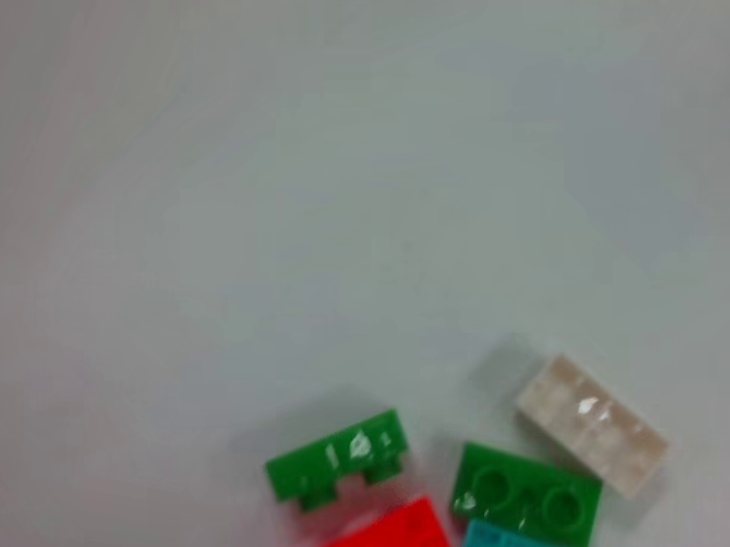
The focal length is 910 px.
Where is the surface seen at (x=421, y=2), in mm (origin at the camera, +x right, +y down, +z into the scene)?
(15, -70, 234)

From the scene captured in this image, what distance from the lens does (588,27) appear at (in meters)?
0.230

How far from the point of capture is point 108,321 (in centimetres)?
22.6

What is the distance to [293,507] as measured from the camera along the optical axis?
0.215 m

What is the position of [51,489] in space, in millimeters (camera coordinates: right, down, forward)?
(-75, 52, 220)

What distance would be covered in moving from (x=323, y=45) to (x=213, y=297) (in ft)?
0.230

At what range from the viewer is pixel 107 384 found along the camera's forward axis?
22.4 centimetres

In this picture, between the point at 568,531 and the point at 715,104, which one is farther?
the point at 715,104

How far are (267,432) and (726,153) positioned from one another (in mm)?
129

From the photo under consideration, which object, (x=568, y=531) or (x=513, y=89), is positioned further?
(x=513, y=89)

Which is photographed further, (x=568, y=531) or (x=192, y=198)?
(x=192, y=198)

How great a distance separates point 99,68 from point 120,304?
63 millimetres

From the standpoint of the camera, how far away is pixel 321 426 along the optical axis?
218 millimetres

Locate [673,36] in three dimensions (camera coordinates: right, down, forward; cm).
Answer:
(7.6, -5.9, 22.8)

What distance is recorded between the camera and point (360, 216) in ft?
0.741

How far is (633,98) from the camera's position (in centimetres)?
22.6

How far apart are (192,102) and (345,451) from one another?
9.8 centimetres

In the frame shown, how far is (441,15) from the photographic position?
23.3cm

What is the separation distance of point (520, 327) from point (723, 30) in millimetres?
89

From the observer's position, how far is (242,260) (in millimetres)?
226

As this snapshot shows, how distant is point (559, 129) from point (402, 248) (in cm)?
4.9
